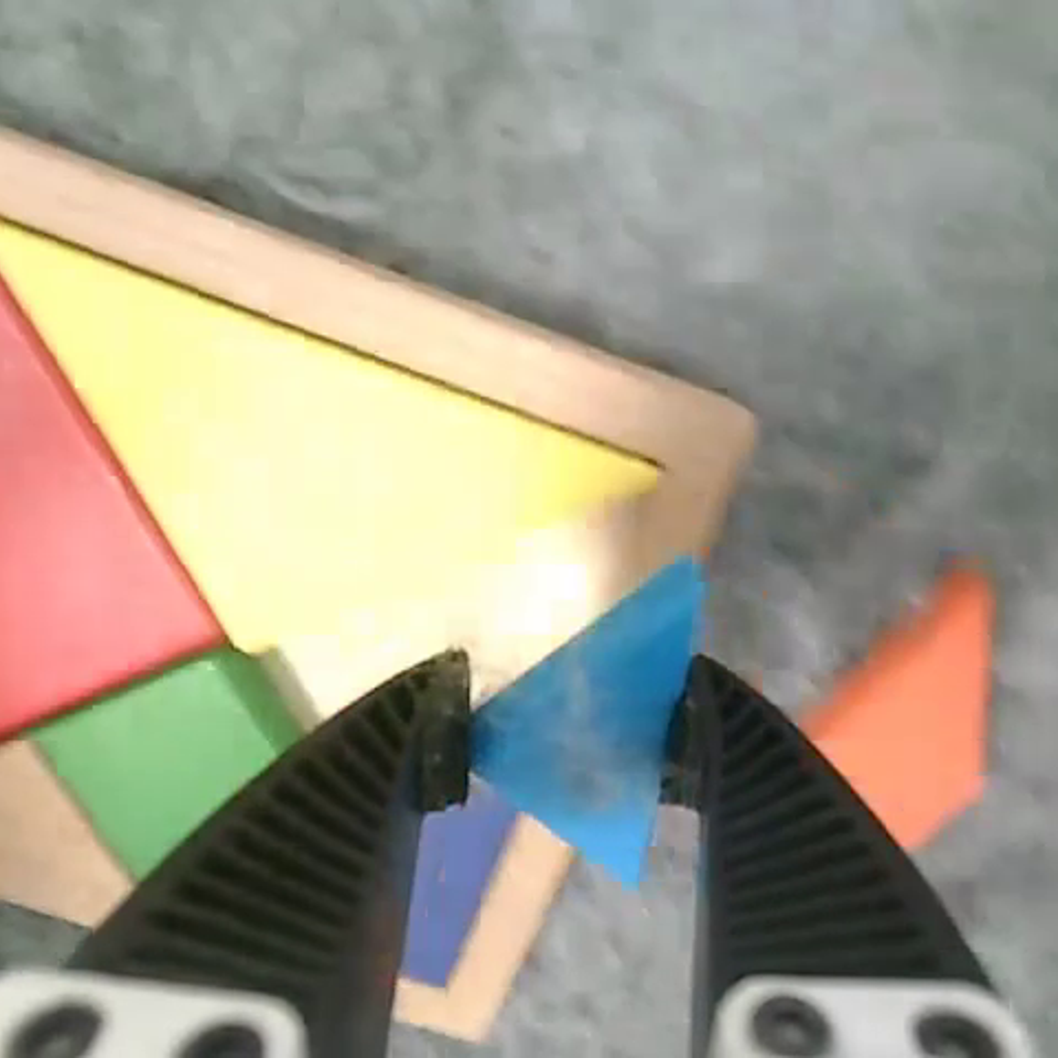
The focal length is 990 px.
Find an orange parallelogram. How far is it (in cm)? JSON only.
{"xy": [904, 702], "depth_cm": 15.2}
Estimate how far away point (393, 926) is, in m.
0.093
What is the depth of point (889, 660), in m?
0.153
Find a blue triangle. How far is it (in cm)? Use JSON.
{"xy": [596, 730], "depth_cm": 11.6}
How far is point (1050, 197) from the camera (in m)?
0.137
